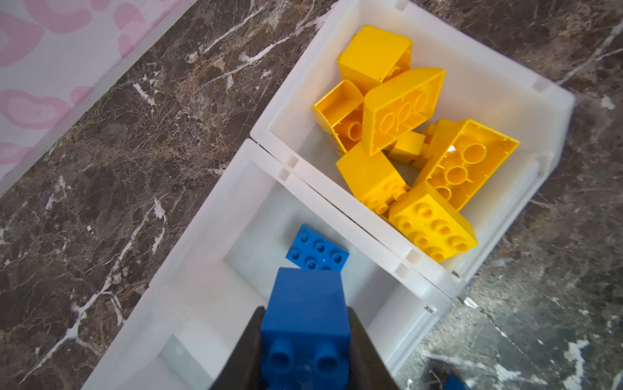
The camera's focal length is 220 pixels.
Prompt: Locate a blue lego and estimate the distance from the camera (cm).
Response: (303,293), 9.7 cm

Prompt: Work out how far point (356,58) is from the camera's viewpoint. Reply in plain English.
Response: Close to 15.0 cm.

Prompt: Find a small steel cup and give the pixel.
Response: I can't spot any small steel cup.

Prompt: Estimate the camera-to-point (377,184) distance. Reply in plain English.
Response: 14.5 cm.

